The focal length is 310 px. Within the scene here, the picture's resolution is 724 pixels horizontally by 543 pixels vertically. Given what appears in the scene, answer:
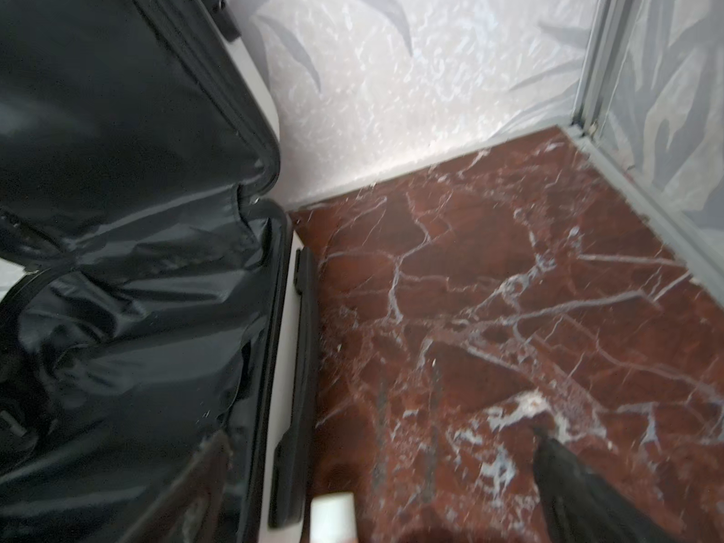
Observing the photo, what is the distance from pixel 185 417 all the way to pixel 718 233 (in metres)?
0.59

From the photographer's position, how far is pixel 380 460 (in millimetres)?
264

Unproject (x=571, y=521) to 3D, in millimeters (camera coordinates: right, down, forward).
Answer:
(54, 60, 76)

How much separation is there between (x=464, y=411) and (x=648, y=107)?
0.41 metres

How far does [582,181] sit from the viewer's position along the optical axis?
0.36 metres

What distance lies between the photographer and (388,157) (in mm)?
496

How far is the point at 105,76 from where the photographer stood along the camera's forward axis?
0.27 m

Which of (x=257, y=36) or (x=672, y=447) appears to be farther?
(x=257, y=36)

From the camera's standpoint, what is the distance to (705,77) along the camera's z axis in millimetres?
291

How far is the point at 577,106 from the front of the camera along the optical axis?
1.450 ft

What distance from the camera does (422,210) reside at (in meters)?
0.41

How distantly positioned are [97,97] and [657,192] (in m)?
0.61

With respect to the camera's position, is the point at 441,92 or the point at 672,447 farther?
the point at 441,92

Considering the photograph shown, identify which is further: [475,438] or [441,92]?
[441,92]

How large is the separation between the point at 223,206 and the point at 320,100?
0.19 m

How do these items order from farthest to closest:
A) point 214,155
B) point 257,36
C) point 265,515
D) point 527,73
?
1. point 527,73
2. point 257,36
3. point 214,155
4. point 265,515

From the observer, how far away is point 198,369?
1.170 feet

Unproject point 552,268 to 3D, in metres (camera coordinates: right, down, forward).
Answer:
(0.198, -0.003, 0.313)

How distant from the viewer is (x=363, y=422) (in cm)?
28.6

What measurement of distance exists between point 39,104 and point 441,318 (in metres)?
0.41

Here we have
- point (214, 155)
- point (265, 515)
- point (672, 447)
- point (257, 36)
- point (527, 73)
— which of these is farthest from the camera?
point (527, 73)

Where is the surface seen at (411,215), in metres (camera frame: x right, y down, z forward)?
(0.068, -0.070, 0.415)

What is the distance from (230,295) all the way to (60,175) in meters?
0.21
